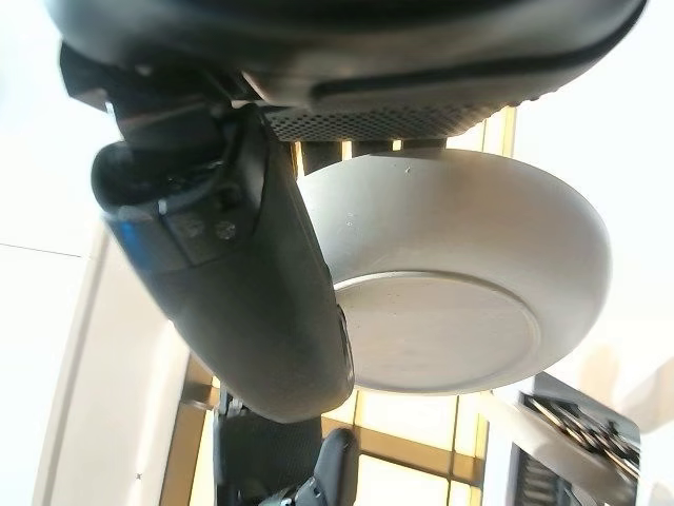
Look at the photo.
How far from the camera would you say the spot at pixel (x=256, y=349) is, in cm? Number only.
7.2
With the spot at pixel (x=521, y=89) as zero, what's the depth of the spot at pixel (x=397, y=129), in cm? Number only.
2.7
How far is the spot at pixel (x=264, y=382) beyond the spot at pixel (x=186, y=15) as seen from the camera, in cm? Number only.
4.0
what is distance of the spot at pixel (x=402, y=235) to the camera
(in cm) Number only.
11.1
